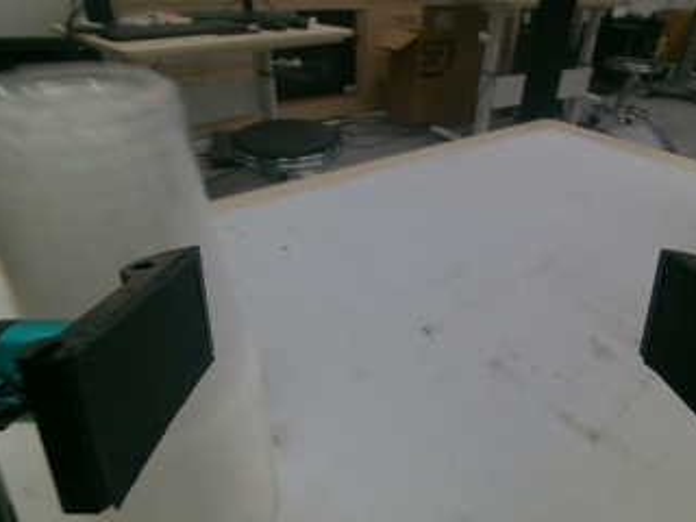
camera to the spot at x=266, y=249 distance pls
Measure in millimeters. about 414 millimeters
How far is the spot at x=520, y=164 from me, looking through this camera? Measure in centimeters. about 58.6 centimeters
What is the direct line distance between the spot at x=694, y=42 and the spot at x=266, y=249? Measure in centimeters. about 474.3 centimeters
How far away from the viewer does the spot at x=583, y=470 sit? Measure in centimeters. about 23.0 centimeters
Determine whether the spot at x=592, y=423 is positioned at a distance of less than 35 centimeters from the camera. yes
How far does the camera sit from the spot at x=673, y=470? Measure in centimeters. about 22.8 centimeters
